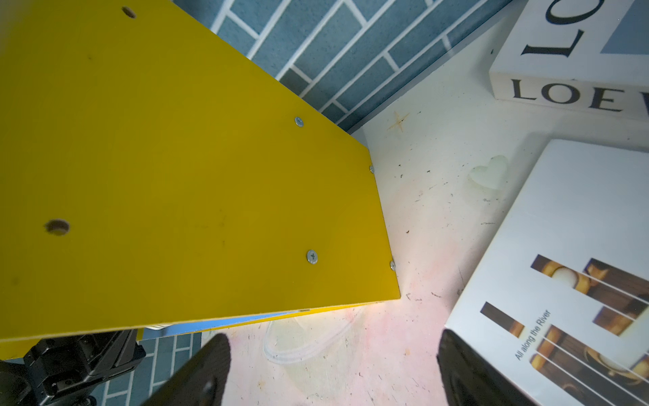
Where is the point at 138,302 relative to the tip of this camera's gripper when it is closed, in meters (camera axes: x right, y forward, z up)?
(-0.082, 0.004, 0.014)

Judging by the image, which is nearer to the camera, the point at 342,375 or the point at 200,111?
the point at 200,111

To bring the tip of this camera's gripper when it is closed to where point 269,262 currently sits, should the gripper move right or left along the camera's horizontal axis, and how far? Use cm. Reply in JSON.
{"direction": "left", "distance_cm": 4.0}

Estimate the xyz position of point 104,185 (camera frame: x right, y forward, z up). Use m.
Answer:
(-0.103, 0.104, 0.012)

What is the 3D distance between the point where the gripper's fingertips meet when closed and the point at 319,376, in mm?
287

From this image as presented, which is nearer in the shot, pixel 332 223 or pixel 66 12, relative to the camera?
pixel 66 12

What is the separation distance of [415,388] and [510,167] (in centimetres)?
23.0

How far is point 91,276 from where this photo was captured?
9.1 centimetres

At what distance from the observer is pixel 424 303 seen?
0.250 m

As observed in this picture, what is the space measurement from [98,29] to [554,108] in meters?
0.339

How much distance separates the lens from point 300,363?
13.99 inches

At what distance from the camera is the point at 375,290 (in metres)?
0.233

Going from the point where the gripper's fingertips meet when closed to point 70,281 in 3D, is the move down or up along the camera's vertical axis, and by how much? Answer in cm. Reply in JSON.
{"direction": "up", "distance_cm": 2.6}

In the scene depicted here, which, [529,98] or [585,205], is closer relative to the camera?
[585,205]

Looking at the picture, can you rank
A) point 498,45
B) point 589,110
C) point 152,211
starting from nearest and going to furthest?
point 152,211 < point 589,110 < point 498,45

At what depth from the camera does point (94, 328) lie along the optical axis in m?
0.087

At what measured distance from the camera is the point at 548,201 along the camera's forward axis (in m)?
0.179

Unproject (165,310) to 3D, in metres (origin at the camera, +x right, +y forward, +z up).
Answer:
(-0.076, 0.105, -0.042)

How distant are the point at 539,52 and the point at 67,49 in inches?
12.33

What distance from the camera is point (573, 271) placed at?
163 mm

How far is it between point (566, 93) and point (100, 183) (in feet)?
1.042

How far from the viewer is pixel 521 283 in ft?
0.593

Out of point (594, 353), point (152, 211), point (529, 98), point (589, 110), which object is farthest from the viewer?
point (529, 98)

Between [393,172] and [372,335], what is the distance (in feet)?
0.646

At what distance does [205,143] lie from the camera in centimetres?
14.9

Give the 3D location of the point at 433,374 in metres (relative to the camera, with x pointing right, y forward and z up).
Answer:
(0.104, 0.232, -0.153)

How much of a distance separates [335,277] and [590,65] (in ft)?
0.793
